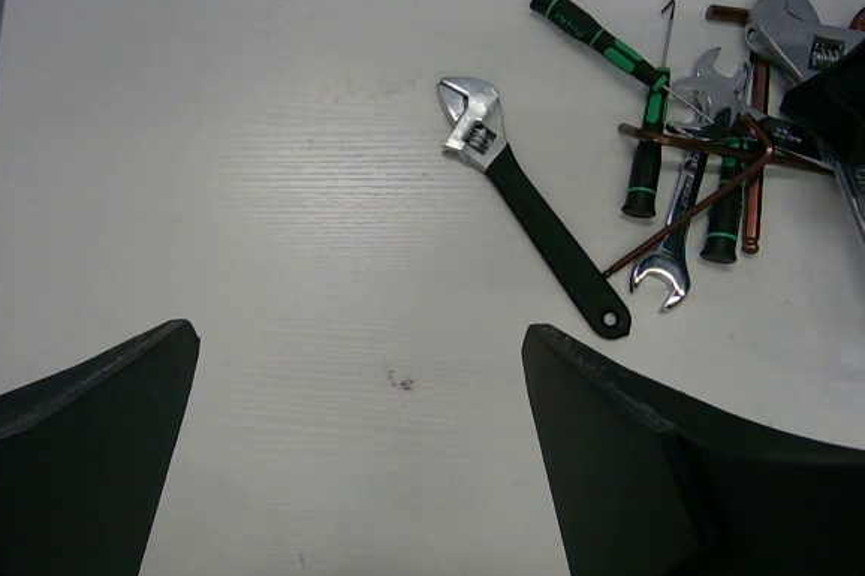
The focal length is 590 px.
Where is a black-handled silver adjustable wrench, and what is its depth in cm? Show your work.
Pixel: (529, 208)
Edge pixels: (443, 77), (597, 334)
Span in pixels = sqrt((597 - 443)**2 + (334 - 77)**2) = 300 px
Actual span ~ 18.2 cm
Depth = focal length * actual span / span in pixels = 590 * 18.2 / 300 = 35.8 cm
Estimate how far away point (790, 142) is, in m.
0.343
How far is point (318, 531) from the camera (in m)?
0.341
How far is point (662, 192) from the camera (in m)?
0.356
